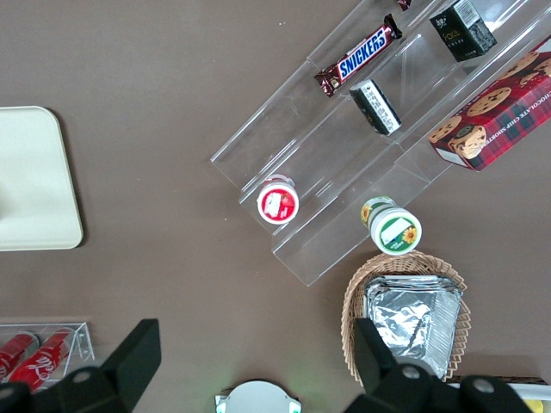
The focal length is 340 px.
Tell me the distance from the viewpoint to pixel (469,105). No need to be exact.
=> 42 cm
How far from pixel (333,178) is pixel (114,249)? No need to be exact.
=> 42 cm
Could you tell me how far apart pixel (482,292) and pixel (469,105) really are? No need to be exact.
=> 39 cm
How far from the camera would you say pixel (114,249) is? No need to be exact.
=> 62 cm
